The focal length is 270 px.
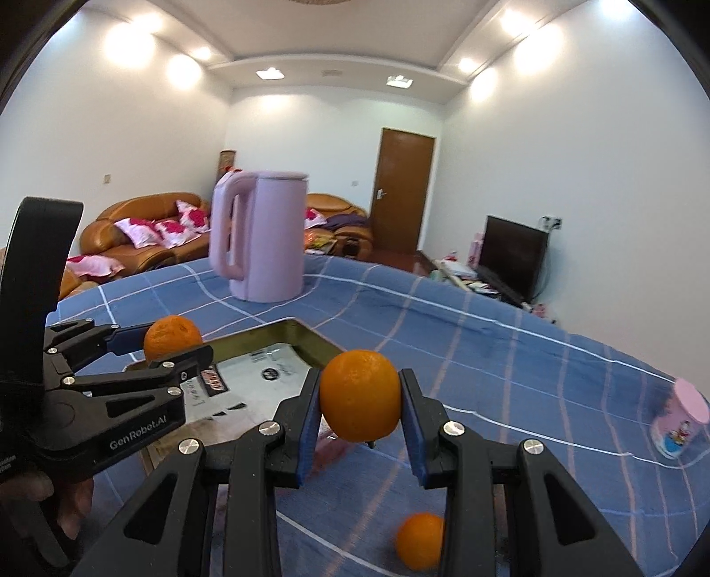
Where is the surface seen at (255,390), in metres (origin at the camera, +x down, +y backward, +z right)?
(0.084, -0.246, -0.100)

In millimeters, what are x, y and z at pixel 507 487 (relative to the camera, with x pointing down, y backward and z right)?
(56, -60, 46)

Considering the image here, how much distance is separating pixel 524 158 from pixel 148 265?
2885 millimetres

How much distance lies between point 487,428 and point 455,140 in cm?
386.1

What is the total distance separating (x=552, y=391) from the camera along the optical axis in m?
0.291

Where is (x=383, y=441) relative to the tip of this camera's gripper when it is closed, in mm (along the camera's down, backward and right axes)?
(80, -85, 21)

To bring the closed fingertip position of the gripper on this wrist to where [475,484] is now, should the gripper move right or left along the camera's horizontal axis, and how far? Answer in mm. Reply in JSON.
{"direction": "right", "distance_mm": 28}

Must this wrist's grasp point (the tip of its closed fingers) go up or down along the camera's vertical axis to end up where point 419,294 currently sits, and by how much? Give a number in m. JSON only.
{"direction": "up", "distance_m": 0.054}

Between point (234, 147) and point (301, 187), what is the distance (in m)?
4.494

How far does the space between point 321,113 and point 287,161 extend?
3.173ft

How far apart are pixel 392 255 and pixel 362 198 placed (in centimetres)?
101.4

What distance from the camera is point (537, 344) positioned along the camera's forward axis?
1.100 ft

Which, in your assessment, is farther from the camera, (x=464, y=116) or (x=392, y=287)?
(x=464, y=116)

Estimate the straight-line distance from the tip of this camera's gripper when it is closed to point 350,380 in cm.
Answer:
3.0

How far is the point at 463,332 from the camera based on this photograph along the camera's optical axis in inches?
14.86

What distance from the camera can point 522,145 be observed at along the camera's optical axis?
1.573 meters

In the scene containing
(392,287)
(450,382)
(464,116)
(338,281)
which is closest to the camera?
(450,382)

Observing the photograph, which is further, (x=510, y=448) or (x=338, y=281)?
(x=338, y=281)

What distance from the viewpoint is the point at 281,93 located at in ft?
10.943

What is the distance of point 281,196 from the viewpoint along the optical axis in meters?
0.378

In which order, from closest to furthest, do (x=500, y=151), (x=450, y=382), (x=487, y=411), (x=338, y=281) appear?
(x=487, y=411) → (x=450, y=382) → (x=338, y=281) → (x=500, y=151)

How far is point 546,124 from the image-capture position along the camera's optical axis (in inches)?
48.59

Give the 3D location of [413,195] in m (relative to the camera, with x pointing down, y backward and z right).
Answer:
(-1.774, -4.070, 0.890)

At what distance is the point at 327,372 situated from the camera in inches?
4.25

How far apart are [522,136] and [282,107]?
12.013 ft

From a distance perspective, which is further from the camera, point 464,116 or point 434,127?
point 434,127

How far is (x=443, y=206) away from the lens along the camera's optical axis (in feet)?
11.369
